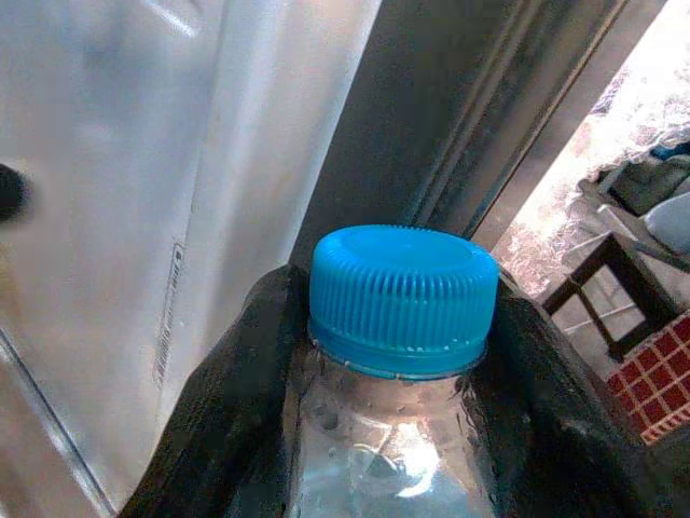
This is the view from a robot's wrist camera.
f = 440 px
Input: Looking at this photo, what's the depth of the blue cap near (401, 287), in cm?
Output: 6.4 cm.
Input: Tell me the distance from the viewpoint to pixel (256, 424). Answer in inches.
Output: 2.4 in.
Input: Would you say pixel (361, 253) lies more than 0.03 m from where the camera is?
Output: Yes.
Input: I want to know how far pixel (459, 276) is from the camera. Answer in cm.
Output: 6.5 cm.
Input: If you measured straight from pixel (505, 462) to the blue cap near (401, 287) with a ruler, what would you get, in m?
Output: 0.035 m.
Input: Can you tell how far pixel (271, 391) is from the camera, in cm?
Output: 6.1 cm.
